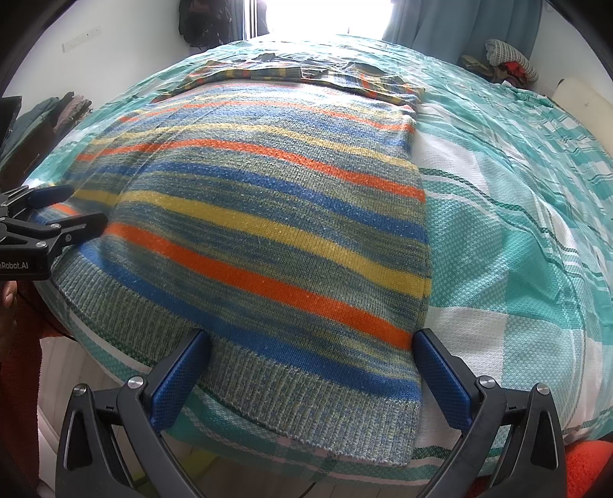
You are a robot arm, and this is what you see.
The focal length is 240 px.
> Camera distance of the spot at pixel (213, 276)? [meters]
Roughly 0.098 m.
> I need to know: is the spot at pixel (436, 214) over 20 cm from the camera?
No.
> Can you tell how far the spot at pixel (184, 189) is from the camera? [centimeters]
11.4 cm from the camera.
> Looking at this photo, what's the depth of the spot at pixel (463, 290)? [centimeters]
It's 10.0 cm away.
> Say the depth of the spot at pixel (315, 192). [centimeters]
The depth is 11.7 cm.
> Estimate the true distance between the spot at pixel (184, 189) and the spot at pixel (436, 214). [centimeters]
14.4 cm
